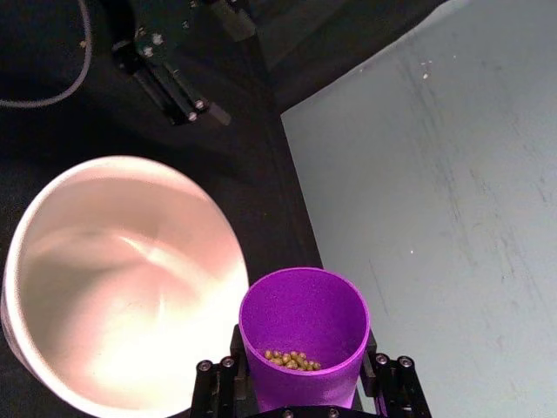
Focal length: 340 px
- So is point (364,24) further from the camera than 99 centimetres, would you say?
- no
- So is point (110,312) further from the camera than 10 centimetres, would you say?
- yes
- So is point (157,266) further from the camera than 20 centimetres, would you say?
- yes
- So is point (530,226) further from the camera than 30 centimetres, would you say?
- yes
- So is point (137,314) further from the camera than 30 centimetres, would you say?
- no
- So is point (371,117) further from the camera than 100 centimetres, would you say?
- no
